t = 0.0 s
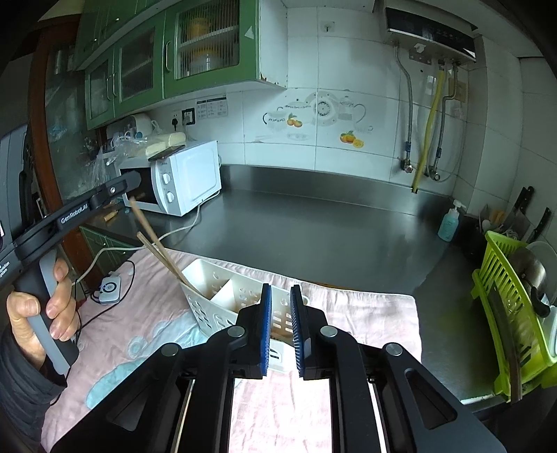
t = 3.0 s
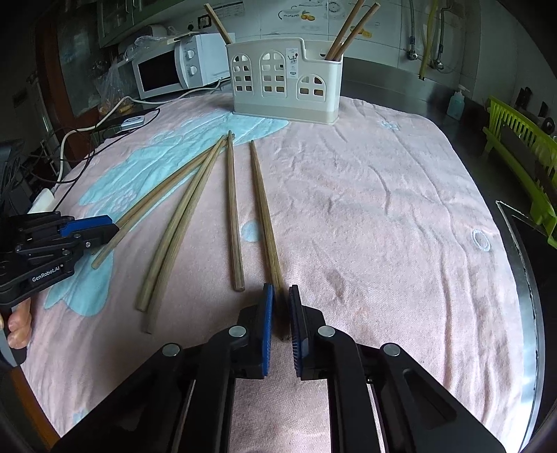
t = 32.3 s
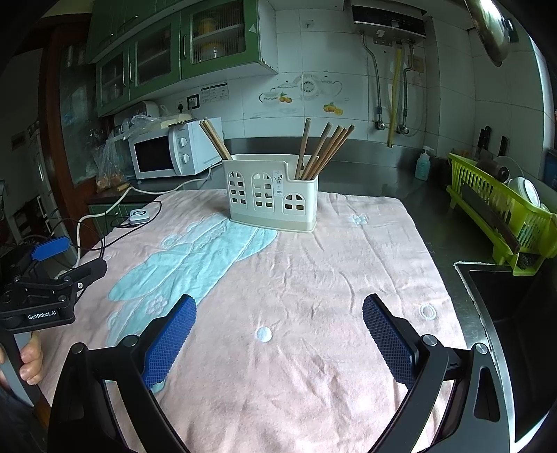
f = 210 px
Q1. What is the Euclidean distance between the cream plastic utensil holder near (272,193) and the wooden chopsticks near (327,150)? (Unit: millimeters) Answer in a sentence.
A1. From the cream plastic utensil holder near (272,193) to the wooden chopsticks near (327,150) it is 139 mm.

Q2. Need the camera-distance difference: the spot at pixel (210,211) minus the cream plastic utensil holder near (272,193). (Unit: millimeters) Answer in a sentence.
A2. The depth offset of the spot at pixel (210,211) relative to the cream plastic utensil holder near (272,193) is 132 mm.

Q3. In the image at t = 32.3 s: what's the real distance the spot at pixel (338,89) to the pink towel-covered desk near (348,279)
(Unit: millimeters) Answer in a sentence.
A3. The spot at pixel (338,89) and the pink towel-covered desk near (348,279) sit about 990 mm from each other.

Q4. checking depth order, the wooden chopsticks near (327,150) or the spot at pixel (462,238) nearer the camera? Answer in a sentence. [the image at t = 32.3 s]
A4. Of the wooden chopsticks near (327,150) and the spot at pixel (462,238), nearest the camera position is the wooden chopsticks near (327,150).

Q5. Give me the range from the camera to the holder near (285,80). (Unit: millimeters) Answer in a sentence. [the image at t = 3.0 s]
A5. Measured from the camera, the holder near (285,80) is 268 mm away.

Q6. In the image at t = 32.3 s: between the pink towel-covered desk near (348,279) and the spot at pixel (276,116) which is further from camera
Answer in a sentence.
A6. Of the pink towel-covered desk near (348,279) and the spot at pixel (276,116), the camera is farther from the spot at pixel (276,116).

